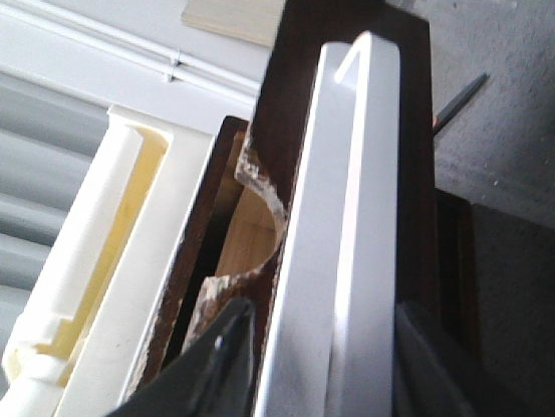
1. my fingertips and the drawer at x=336, y=225, less than 0.5 inches apart? Format: JSON
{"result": false}
